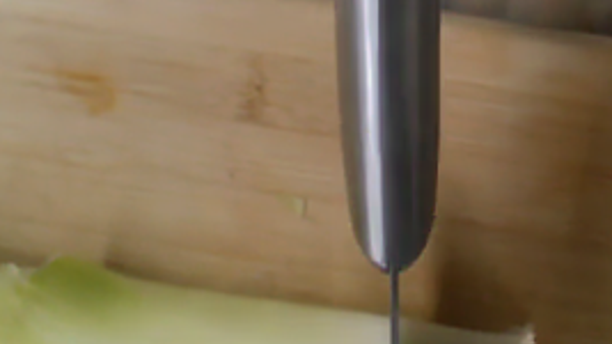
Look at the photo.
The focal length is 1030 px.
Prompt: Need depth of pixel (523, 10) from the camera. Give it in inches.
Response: Roughly 12 inches.

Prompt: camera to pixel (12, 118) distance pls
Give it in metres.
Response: Around 0.31 metres.

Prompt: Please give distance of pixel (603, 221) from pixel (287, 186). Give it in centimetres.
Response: Estimated: 9 centimetres.

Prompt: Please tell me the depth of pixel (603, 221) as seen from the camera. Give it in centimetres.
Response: Around 29 centimetres.

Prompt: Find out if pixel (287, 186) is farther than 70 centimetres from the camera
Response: no

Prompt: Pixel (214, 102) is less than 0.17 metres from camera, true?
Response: no

